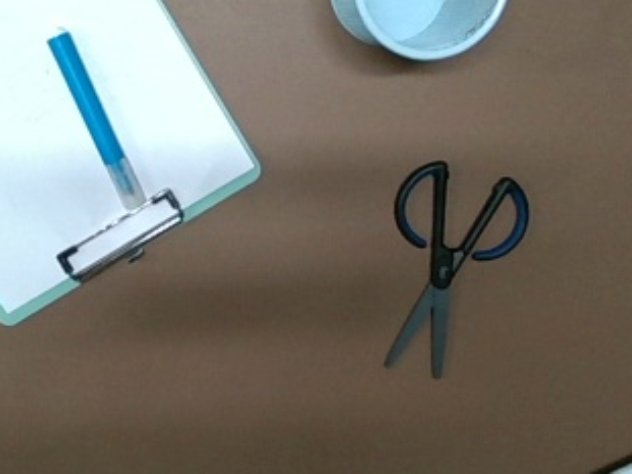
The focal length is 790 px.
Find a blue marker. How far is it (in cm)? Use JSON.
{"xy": [64, 47], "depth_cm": 52.1}
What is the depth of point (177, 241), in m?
0.57
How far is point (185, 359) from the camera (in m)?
0.59
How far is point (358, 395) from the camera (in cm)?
60.0
